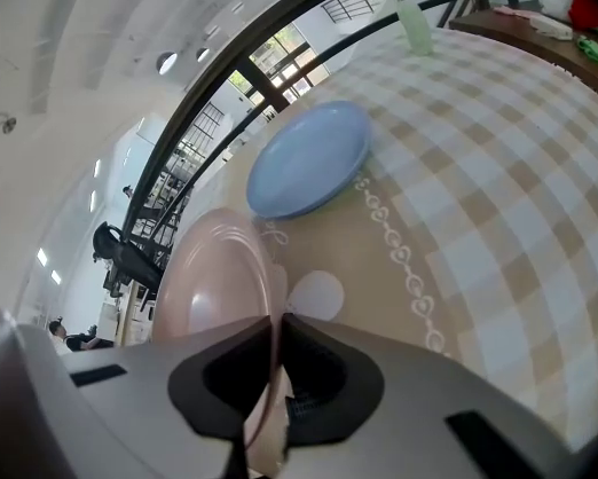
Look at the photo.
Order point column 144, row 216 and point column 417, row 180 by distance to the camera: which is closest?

point column 417, row 180

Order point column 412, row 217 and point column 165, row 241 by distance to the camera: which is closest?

point column 412, row 217

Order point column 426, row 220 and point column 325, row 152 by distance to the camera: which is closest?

point column 426, row 220

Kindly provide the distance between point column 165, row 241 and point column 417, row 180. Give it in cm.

411.1 centimeters

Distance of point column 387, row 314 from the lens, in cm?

14.3 centimeters

